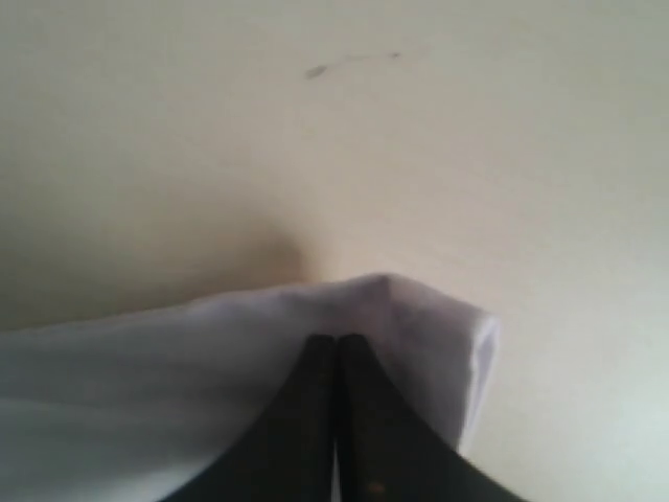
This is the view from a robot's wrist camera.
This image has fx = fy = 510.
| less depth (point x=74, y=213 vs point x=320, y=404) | point x=320, y=404 |
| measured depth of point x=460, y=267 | 14 cm |
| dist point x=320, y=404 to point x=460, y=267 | 7 cm |
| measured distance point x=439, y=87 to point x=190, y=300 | 8 cm |
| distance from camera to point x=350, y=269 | 13 cm |
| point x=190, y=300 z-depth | 12 cm |
